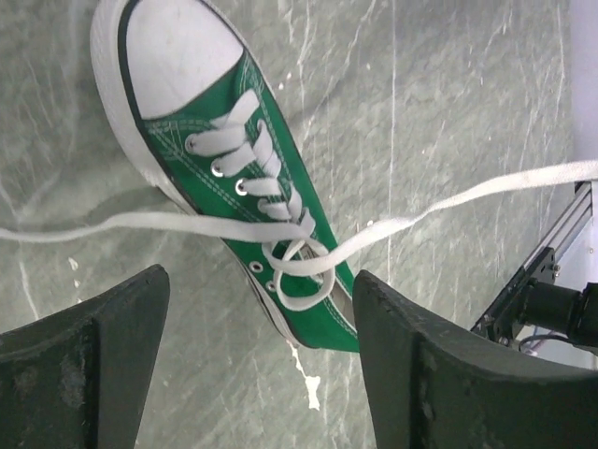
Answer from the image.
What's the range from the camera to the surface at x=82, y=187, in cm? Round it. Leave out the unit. 20
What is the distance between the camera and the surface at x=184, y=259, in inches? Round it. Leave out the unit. 10
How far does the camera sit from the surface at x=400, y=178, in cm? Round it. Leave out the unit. 38
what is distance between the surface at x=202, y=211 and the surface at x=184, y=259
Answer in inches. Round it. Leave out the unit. 2
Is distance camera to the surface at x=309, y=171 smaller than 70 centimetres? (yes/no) Yes.
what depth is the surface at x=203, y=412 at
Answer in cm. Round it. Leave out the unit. 27
